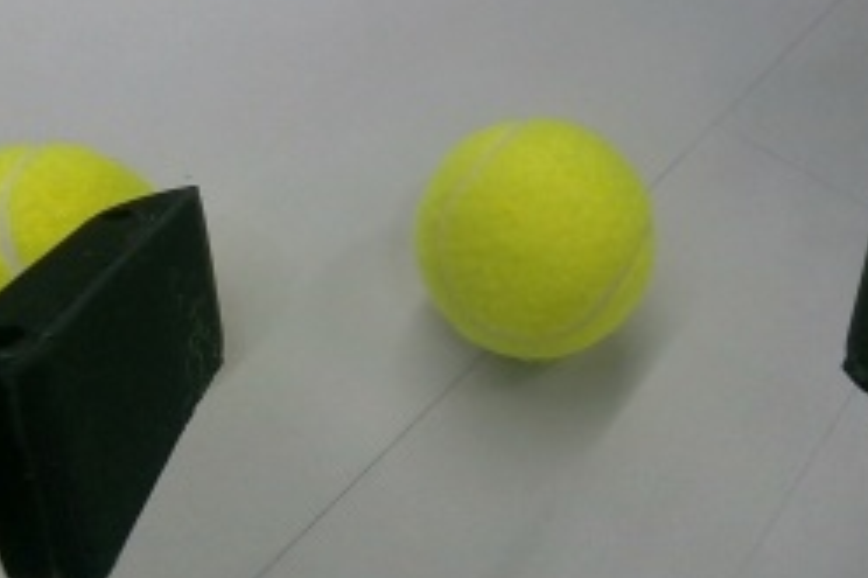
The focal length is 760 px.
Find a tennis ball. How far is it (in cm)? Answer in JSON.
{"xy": [533, 246], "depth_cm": 18.5}
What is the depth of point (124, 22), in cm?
32.0
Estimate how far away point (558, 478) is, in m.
0.209
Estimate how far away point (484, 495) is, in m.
0.204
